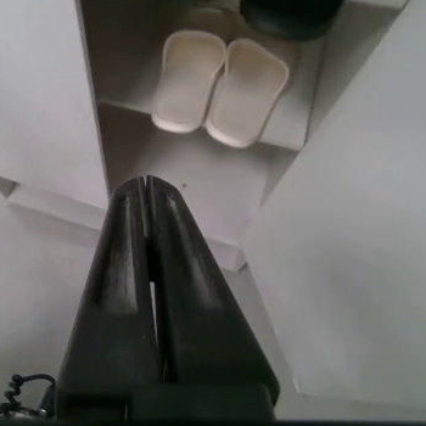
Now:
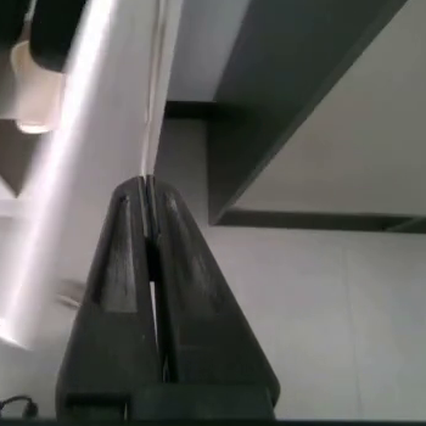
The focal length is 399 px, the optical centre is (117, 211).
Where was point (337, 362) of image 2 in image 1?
out of view
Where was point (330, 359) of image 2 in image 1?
out of view
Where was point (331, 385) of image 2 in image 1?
out of view
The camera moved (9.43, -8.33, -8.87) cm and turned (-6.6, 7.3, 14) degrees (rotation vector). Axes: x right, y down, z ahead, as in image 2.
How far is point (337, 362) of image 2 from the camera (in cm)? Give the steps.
Same point in image 1: out of view, so can't triangulate
Depth by eye ≈ 89.0 cm
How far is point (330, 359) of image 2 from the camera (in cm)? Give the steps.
Same point in image 1: out of view, so can't triangulate
Depth by eye ≈ 89.3 cm
